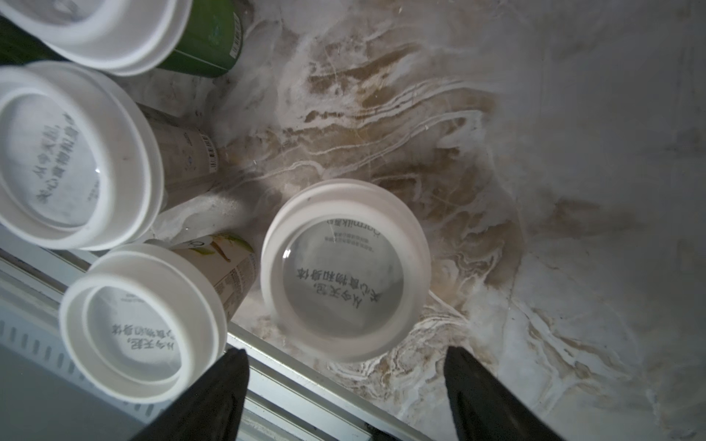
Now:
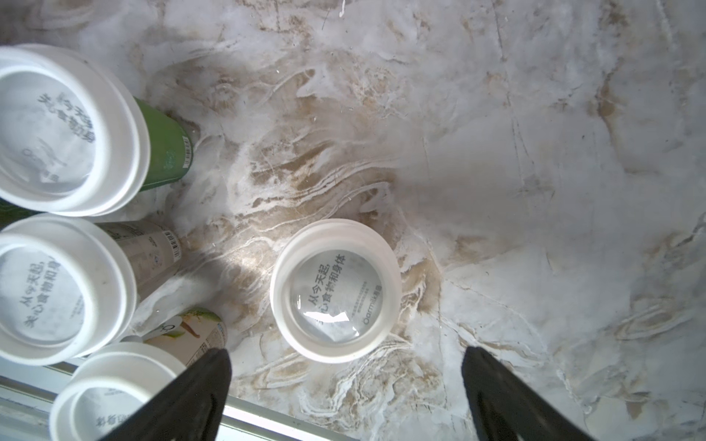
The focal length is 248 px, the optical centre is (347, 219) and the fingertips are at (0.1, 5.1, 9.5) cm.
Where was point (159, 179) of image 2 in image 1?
[200, 55]
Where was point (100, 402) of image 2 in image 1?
[116, 307]
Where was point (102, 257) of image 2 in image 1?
[126, 128]
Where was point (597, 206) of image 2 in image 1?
out of view
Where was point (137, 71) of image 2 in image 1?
out of view
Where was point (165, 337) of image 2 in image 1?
[193, 251]
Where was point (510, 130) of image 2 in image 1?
[678, 56]
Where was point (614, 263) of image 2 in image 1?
out of view
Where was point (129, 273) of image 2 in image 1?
[157, 161]
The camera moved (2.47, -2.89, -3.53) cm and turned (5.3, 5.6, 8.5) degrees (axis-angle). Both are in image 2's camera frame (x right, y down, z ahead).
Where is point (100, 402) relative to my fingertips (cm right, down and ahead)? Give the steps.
Match in image 1: (116, 307)
Lens distortion: small
With the camera's turn undone = (116, 307) rotated by (-5.3, -5.6, -8.5) degrees = (73, 386)
Shift in x = 73 - 100 = -27 px
Pixels from centre = 73 - 347 = -274 px
Depth = (focal length * move right - pixels from centre * move ahead) / shift = (248 * 2.47 - (-274) * (-3.53)) / (-27) = (612.56 - 967.22) / (-27) = -354.66 / (-27) = 13.1 cm
Right of the camera ≈ -13.1 cm
Down from the camera ≈ 9.0 cm
Offset = (right, down, depth) - fingertips = (-13.1, 9.0, 13.1) - (0.1, 5.1, 9.5) = (-13.2, 3.9, 3.6) cm
Is that point where the fingertips would close? no
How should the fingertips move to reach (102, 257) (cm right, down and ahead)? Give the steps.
Match in image 1: (126, 128)
Lens distortion: small, but non-square pixels can throw off triangulation
Estimated depth ≈ 12.4 cm
Right of the camera = (x - centre x) * depth / focal length = (102 - 347) * 12.4 / 248 = -12.2 cm
Down from the camera = (y - centre y) * depth / focal length = (257 - 219) * 12.4 / 248 = 1.9 cm
Offset = (right, down, depth) - fingertips = (-12.2, 1.9, 12.4) - (0.1, 5.1, 9.5) = (-12.3, -3.2, 2.9) cm
Is that point where the fingertips would close? no
